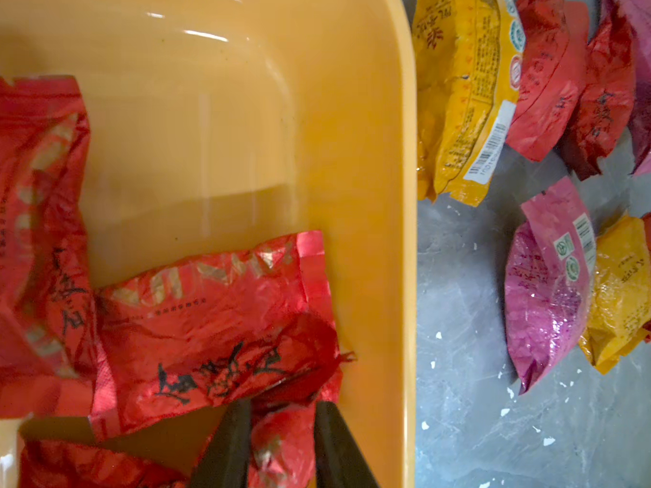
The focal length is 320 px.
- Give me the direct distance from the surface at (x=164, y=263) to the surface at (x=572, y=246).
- ~234 mm.
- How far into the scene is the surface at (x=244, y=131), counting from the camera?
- ~140 mm.
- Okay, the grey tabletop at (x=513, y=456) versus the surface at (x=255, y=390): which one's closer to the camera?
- The surface at (x=255, y=390).
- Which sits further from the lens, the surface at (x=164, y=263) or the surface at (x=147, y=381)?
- The surface at (x=164, y=263).
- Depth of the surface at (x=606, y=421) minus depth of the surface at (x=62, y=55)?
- ~248 mm.
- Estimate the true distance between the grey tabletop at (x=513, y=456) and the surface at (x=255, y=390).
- ~259 mm.
